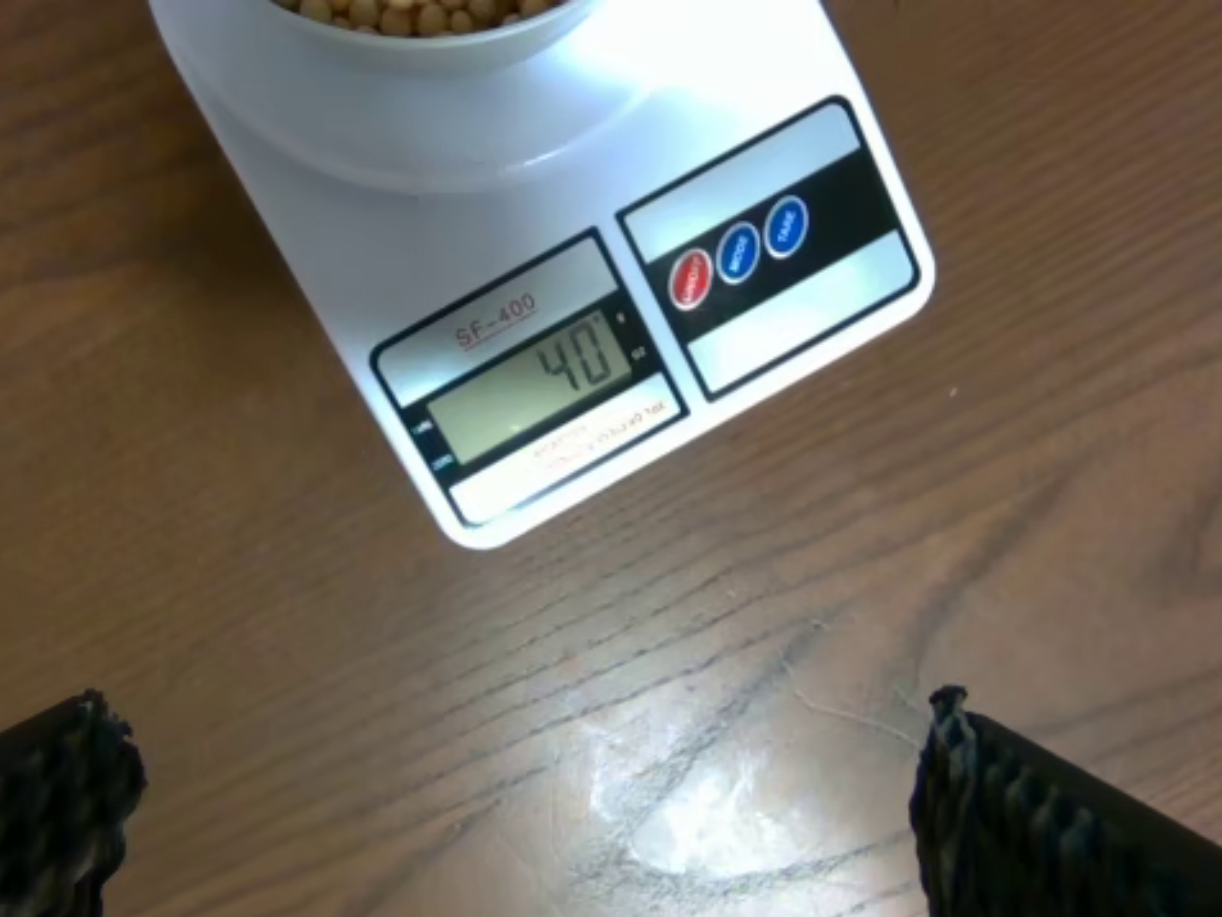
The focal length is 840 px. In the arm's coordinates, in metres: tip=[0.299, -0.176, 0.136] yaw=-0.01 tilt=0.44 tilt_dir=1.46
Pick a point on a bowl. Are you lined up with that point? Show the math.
Bowl: at (478, 52)
Where the gripper would land: (505, 570)
Offset right in the picture ≈ -0.007 m
Offset up in the picture ≈ 0.118 m
Picture right, in the arm's axes = (cos(yaw), sin(yaw)) = (cos(-0.01), sin(-0.01)) = (1.000, -0.010)
Picture up, in the arm's axes = (-sin(yaw), cos(yaw)) = (0.010, 1.000)
Move = offset right * picture right + offset up * picture up = -0.007 * (1.000, -0.010) + 0.118 * (0.010, 1.000) = (-0.006, 0.118) m
Target = tip + move = (0.299, -0.176) + (-0.006, 0.118) = (0.293, -0.058) m
Length of the move = sqrt((-0.006)^2 + 0.118^2) = 0.118 m
Lined up (within 0.02 m)? 0.118 >= 0.02, so no
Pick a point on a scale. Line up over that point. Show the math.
Scale: at (596, 235)
Where the gripper would land: (505, 570)
Offset right in the picture ≈ 0.022 m
Offset up in the picture ≈ 0.090 m
Picture right, in the arm's axes = (cos(yaw), sin(yaw)) = (cos(-0.01), sin(-0.01)) = (1.000, -0.010)
Picture up, in the arm's axes = (-sin(yaw), cos(yaw)) = (0.010, 1.000)
Move = offset right * picture right + offset up * picture up = 0.022 * (1.000, -0.010) + 0.090 * (0.010, 1.000) = (0.023, 0.090) m
Target = tip + move = (0.299, -0.176) + (0.023, 0.090) = (0.322, -0.086) m
Length of the move = sqrt(0.023^2 + 0.090^2) = 0.093 m
Lined up already (within 0.02 m)? 0.093 >= 0.02, so no
